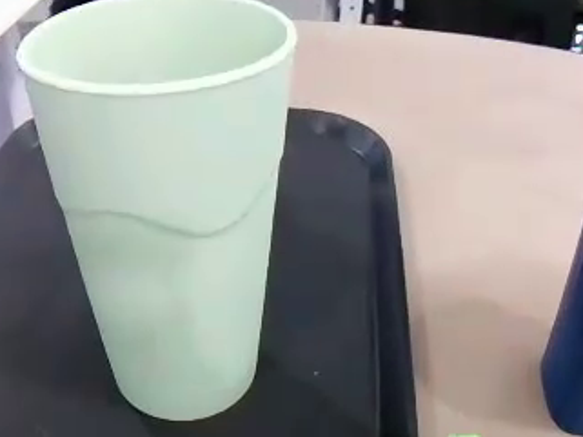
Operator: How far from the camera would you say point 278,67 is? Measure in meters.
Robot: 0.186 meters.
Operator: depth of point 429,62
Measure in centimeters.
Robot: 60.8 centimeters.
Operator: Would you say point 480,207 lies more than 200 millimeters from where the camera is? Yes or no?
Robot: Yes.
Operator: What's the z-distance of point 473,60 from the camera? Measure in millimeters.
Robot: 620 millimeters.
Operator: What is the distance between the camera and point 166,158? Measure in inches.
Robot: 7.1 inches.
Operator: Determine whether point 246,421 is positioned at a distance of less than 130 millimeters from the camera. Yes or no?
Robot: No.
